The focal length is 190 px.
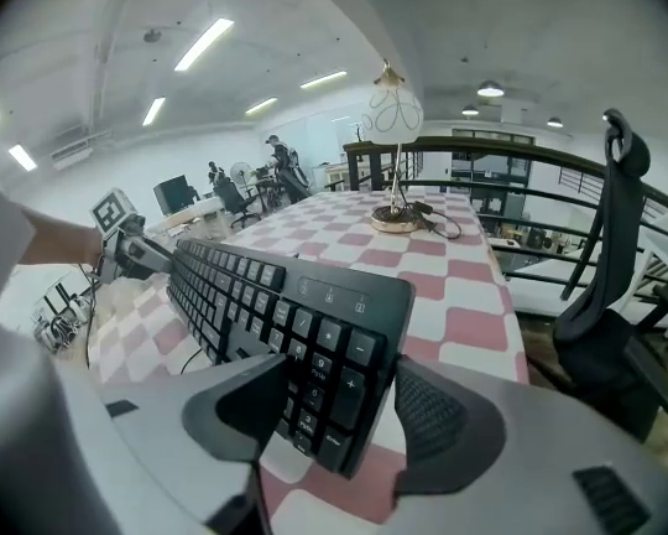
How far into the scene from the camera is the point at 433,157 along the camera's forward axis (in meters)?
6.04

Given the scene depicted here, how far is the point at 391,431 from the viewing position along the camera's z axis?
135 mm

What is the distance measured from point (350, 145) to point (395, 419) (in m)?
1.21

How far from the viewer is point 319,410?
0.10 metres

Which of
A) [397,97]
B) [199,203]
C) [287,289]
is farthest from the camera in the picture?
[199,203]

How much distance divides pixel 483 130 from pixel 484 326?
8.51 m

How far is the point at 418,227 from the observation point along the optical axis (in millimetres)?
470

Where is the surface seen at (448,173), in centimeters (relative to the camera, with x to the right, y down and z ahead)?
(458.8, -378.3, 631.9)

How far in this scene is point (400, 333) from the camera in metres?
0.09

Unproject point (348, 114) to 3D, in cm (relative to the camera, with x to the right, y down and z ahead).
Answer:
(37.5, -442.9, 450.7)

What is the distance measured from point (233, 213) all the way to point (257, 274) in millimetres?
4334

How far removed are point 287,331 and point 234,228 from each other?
13.966 feet

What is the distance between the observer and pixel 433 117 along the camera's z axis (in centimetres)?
514.6

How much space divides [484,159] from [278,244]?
878.9 cm

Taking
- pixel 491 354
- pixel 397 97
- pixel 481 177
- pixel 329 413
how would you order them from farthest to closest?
pixel 481 177 → pixel 397 97 → pixel 491 354 → pixel 329 413

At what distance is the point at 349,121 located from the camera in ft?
15.13

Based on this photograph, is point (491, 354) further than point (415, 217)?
No

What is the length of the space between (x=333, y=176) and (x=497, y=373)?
3085mm

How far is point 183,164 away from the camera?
4247 millimetres

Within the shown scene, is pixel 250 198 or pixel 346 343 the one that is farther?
pixel 250 198

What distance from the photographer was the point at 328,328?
0.10 meters

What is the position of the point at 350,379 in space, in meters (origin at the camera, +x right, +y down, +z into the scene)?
(0.009, 0.062, 0.095)

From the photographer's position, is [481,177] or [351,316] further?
[481,177]
